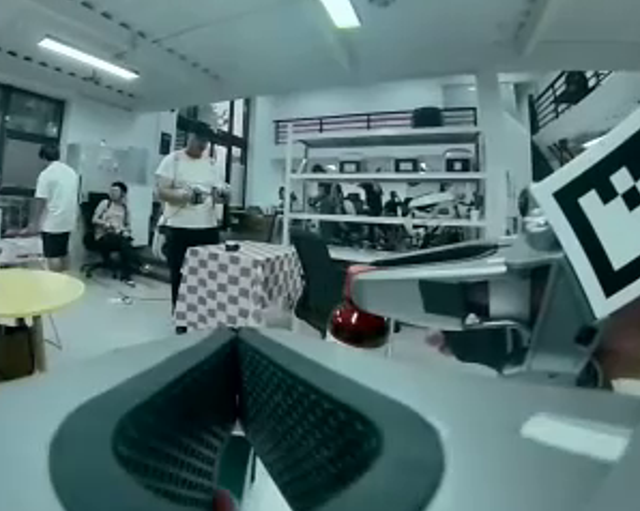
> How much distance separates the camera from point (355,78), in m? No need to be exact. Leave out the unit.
3.7
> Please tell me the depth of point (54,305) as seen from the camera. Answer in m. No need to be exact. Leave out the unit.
0.9
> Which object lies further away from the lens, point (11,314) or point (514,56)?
point (514,56)
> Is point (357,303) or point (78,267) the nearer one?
point (357,303)
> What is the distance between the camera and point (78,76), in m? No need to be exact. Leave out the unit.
3.3
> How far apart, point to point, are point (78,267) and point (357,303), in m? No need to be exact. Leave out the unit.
4.8
